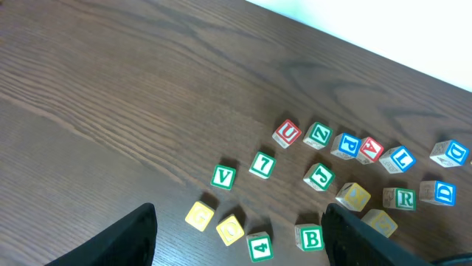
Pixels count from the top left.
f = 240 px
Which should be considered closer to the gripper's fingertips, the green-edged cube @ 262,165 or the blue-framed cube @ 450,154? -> the green-edged cube
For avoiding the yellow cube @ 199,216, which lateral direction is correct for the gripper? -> right
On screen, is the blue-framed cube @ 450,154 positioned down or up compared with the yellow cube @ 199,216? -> up
